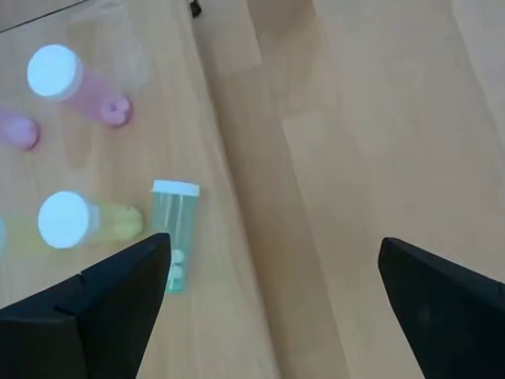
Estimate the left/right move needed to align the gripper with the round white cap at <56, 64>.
10.2 centimetres left
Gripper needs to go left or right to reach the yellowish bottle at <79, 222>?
left
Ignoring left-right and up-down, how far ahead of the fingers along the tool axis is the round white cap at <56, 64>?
approximately 7.8 centimetres
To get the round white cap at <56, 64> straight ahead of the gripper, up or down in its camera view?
up
